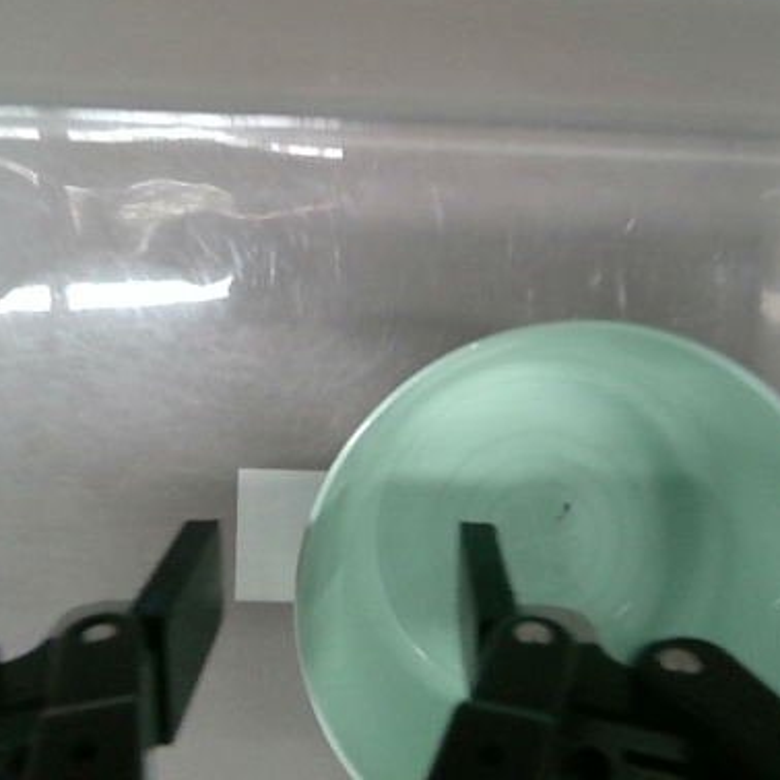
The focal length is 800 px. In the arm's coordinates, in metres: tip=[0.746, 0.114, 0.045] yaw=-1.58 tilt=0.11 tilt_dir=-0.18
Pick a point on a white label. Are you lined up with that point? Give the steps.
White label: pixel (261, 516)
Going straight down, the gripper lands at: (342, 549)
Gap right in the picture ≈ -0.022 m
Gap up in the picture ≈ 0.005 m
Picture right, in the arm's axes = (cos(yaw), sin(yaw)) = (cos(-1.58), sin(-1.58)) = (-0.009, -1.000)
Picture up, in the arm's axes = (-sin(yaw), cos(yaw)) = (1.000, -0.009)
Move = gap right * picture right + gap up * picture up = -0.022 * (-0.009, -1.000) + 0.005 * (1.000, -0.009) = (0.005, 0.022) m
Target = tip + move = (0.746, 0.114) + (0.005, 0.022) = (0.751, 0.136) m
Length of the move = sqrt(0.005^2 + 0.022^2) = 0.023 m
Lined up (within 0.02 m)? 0.023 >= 0.02, so no
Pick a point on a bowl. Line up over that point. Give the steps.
Bowl: pixel (628, 533)
Going straight down, the gripper lands at: (342, 549)
Gap right in the picture ≈ 0.075 m
Gap up in the picture ≈ -0.002 m
Picture right, in the arm's axes = (cos(yaw), sin(yaw)) = (cos(-1.58), sin(-1.58)) = (-0.009, -1.000)
Picture up, in the arm's axes = (-sin(yaw), cos(yaw)) = (1.000, -0.009)
Move = gap right * picture right + gap up * picture up = 0.075 * (-0.009, -1.000) + (-0.002) * (1.000, -0.009) = (-0.003, -0.075) m
Target = tip + move = (0.746, 0.114) + (-0.003, -0.075) = (0.743, 0.039) m
Length of the move = sqrt((-0.003)^2 + (-0.075)^2) = 0.075 m
Lined up to begin with (within 0.02 m)? 0.075 >= 0.02, so no
